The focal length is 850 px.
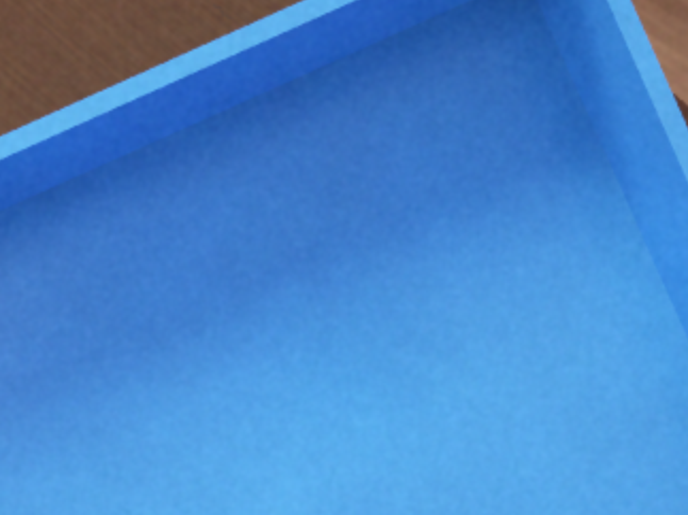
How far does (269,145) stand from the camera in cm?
26.7

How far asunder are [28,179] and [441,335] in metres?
0.132

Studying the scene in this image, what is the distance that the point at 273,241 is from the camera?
0.871ft

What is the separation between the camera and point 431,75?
0.269 m

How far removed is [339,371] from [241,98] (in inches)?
3.52

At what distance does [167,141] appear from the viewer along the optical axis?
267 mm

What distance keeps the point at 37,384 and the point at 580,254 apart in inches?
6.85

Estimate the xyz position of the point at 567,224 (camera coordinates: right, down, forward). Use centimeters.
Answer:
(6.9, -1.0, 26.6)

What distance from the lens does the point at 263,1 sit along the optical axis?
0.273m

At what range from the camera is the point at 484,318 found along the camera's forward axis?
26.4cm

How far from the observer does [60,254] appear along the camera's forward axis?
265 mm

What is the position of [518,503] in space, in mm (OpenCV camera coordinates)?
(54, 76, 261)

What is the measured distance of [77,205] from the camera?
10.47 inches

